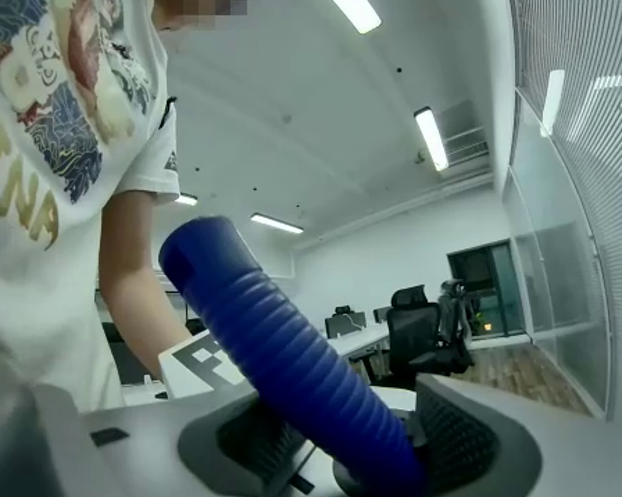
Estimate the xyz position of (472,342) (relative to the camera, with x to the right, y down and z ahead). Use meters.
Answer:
(2.765, 1.599, 2.719)

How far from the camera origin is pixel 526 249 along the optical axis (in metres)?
1.843

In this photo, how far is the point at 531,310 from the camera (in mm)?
1952

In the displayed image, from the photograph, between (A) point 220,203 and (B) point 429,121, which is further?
(A) point 220,203

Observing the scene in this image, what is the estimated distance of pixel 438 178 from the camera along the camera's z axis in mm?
3382

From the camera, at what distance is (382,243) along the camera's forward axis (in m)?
4.170

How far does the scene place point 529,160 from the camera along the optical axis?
1.184 m

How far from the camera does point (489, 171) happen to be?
266.5 cm

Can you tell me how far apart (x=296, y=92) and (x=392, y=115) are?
135.4 cm

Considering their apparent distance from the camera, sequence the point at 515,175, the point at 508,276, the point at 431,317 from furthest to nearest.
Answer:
the point at 508,276 → the point at 515,175 → the point at 431,317

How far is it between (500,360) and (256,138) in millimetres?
4585

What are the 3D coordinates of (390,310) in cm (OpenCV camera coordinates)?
(67.6, 52.8, 164.8)

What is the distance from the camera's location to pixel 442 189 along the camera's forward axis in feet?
10.690

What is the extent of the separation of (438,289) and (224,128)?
4.253 meters

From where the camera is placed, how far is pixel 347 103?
2.496 m

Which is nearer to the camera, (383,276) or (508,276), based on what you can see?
(508,276)

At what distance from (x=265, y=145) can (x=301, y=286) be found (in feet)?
11.663

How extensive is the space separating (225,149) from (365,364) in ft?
10.829

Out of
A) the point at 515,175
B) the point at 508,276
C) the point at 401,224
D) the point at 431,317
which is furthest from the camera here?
the point at 401,224

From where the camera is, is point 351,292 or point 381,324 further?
point 351,292

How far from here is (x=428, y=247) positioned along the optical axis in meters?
3.533

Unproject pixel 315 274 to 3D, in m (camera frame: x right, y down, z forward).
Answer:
(0.113, 0.640, 5.239)

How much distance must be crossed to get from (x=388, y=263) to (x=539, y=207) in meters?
2.924
